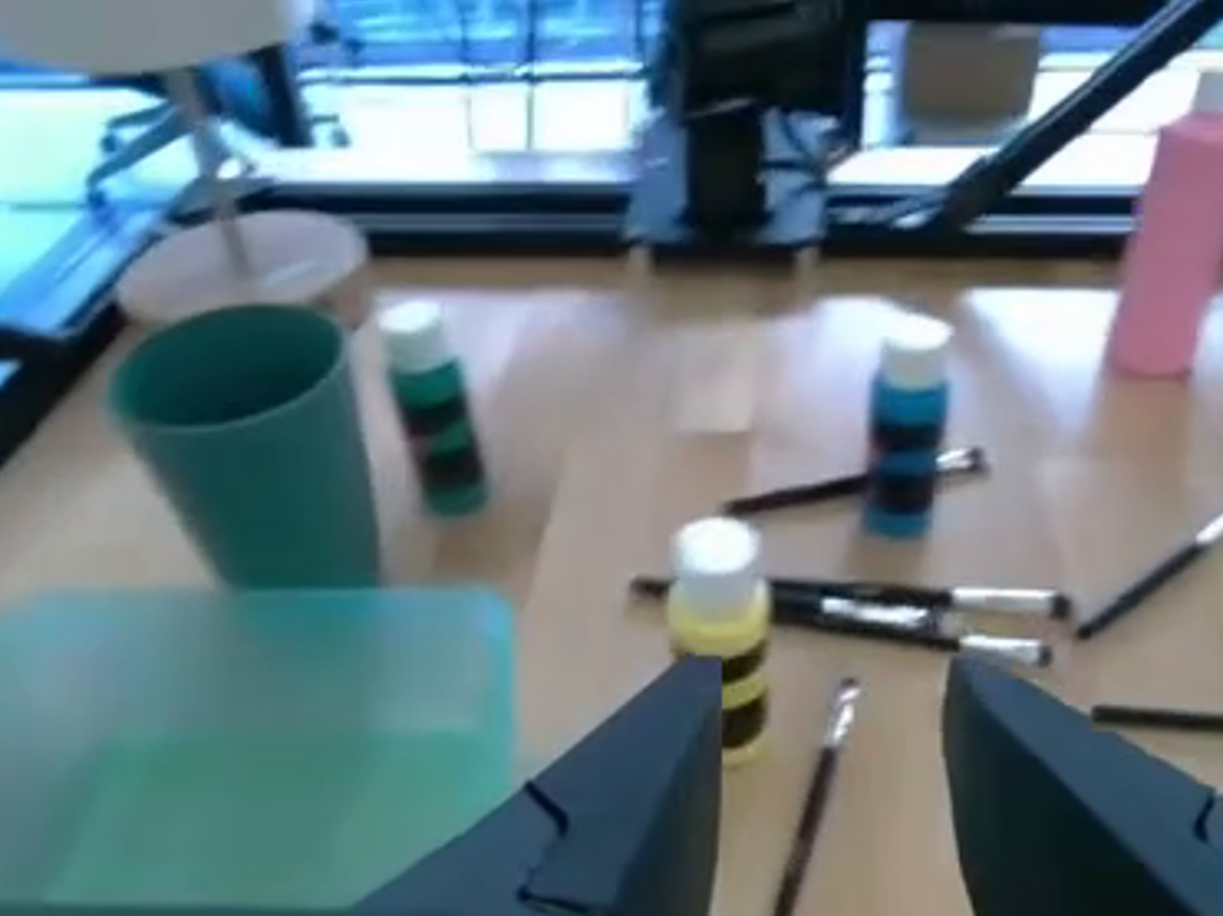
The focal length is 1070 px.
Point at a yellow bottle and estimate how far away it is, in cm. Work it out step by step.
Position in the image: (716, 607)
Opposite edges: (674, 642), (766, 642)
Span in pixels = 766 - 674 = 92 px
Physical span ≈ 3.1 cm
Distance from the camera = focal length · physical span / span in pixels = 1070 · 3.1 / 92 = 36.1 cm
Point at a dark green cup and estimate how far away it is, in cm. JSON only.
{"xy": [206, 387], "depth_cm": 41.5}
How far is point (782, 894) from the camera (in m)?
0.357
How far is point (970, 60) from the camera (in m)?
2.751
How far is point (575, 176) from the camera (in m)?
0.755
